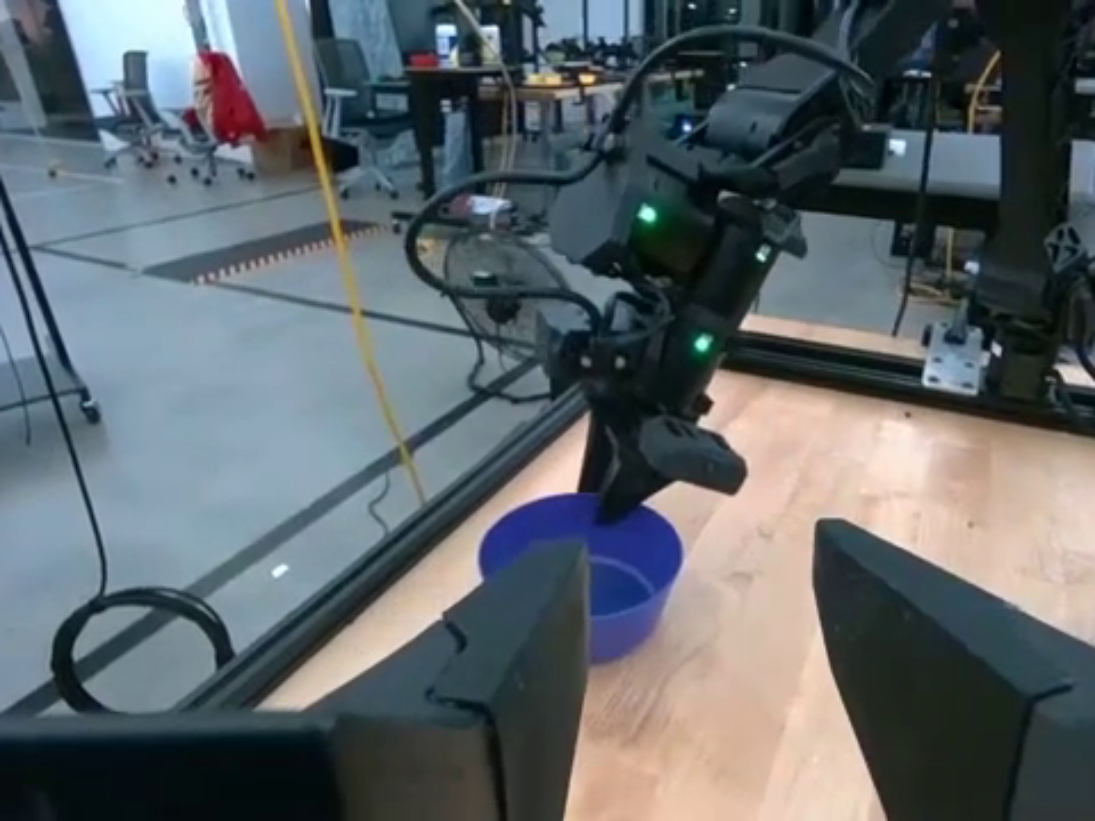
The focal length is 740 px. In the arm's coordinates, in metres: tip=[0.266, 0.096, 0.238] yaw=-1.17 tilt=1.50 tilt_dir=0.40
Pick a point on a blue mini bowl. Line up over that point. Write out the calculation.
Blue mini bowl: at (633, 546)
Spot straight below the gripper: below the image
Gap right in the image ≈ -0.004 m
Gap up in the image ≈ 0.303 m
Image right, in the arm's axes = (cos(yaw), sin(yaw)) = (cos(-1.17), sin(-1.17)) = (0.390, -0.921)
Image up, in the arm's axes = (-sin(yaw), cos(yaw)) = (0.921, 0.390)
Move = gap right × image right + gap up × image up = -0.004 × (0.390, -0.921) + 0.303 × (0.921, 0.390) = (0.278, 0.122) m
Target = tip + move = (0.266, 0.096) + (0.278, 0.122) = (0.544, 0.218) m
Length of the move = √(0.278² + 0.122²) = 0.304 m
Lined up before moving (within 0.02 m)? 0.304 ≥ 0.02, so no
